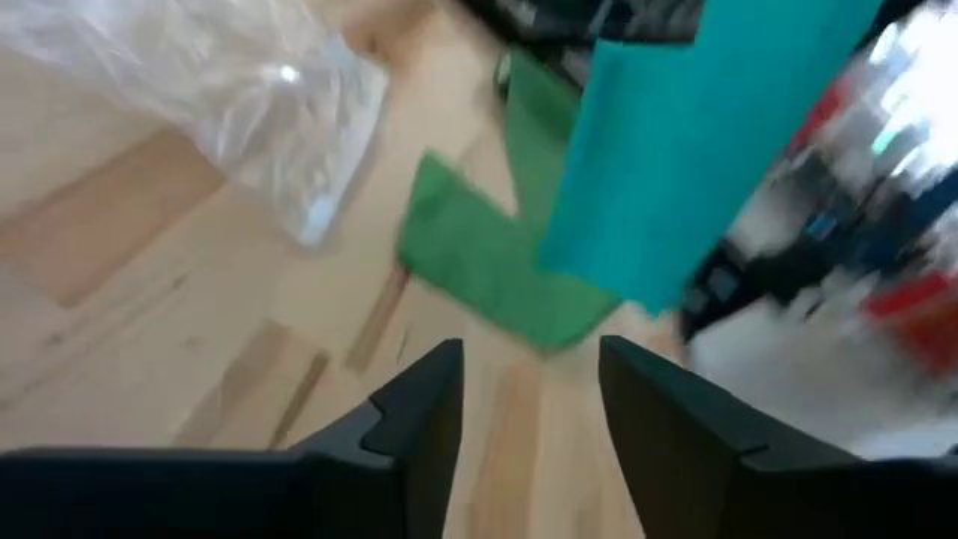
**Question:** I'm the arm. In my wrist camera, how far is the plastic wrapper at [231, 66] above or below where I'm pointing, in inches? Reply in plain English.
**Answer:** 2.7 inches up in the tool frame.

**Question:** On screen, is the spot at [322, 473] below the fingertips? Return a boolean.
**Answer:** True.

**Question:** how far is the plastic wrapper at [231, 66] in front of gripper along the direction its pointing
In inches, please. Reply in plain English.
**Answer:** 5.9 inches or so.

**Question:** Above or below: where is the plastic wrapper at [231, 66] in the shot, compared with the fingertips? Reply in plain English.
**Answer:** The plastic wrapper at [231, 66] appears above the fingertips in the shot.

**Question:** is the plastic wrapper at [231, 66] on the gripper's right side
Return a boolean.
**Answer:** False

